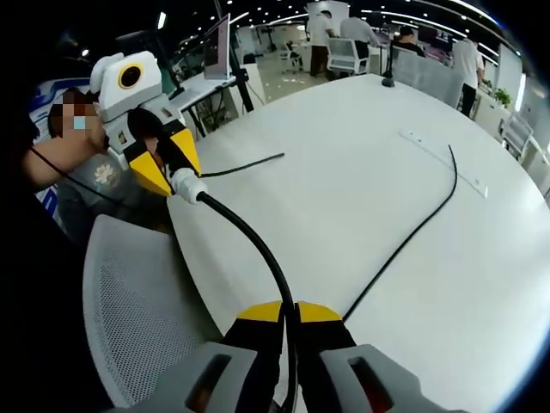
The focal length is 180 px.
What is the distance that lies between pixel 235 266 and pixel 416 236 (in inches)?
11.43

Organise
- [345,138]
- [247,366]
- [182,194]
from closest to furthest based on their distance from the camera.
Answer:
[247,366]
[182,194]
[345,138]

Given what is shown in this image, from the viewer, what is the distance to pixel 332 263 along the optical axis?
0.241 m

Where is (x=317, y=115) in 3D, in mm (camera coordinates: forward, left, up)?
(479, -104, 290)

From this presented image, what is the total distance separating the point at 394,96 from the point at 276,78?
3.863 meters

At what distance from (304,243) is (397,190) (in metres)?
0.200

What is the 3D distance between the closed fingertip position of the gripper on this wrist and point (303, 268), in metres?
0.124

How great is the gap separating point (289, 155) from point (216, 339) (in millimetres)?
385

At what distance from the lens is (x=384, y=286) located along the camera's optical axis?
0.673 ft

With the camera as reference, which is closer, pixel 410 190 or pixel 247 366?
pixel 247 366

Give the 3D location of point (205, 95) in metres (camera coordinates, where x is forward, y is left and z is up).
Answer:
(0.438, 0.235, 0.361)

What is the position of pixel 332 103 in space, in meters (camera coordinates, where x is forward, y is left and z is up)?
(0.519, -0.168, 0.371)

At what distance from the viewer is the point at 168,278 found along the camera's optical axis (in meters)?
0.263

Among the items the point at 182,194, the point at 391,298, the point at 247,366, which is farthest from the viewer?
the point at 391,298

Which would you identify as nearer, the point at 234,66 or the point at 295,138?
the point at 295,138

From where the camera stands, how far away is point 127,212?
50.2 centimetres

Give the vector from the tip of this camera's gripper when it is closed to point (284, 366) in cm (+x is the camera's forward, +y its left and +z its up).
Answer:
(4.6, 0.2, -13.2)

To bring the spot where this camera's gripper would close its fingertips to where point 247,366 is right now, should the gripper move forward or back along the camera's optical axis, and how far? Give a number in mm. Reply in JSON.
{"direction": "back", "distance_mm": 83}

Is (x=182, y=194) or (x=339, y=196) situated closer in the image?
(x=182, y=194)

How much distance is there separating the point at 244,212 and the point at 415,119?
23.59 inches

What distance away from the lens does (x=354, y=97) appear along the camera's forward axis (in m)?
0.537

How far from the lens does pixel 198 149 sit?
0.493 metres

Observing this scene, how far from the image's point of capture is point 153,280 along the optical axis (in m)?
0.236

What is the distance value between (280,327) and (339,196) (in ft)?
0.855

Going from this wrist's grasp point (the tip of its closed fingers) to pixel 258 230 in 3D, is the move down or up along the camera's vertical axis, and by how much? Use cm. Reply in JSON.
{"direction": "up", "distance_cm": 3.5}

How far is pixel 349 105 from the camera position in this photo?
0.501 m

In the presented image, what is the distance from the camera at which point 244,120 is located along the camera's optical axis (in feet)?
1.767
